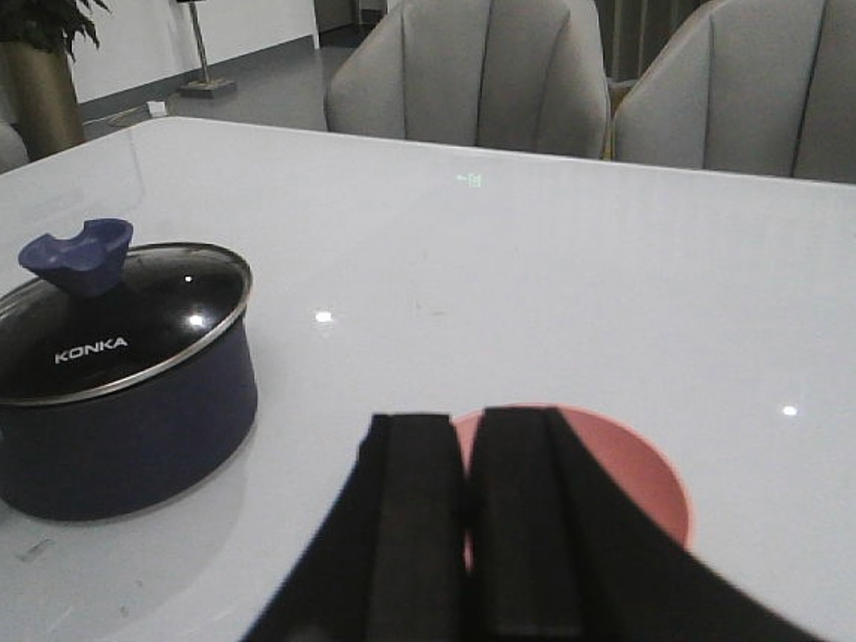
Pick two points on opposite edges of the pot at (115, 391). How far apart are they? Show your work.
Physical span ≈ 16.9 cm
Edge pixels: (115, 219), (115, 514)
Apparent span = 514 − 219 = 295 px
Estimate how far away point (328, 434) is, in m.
0.471
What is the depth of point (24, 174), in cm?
95.7
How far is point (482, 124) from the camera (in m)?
1.276
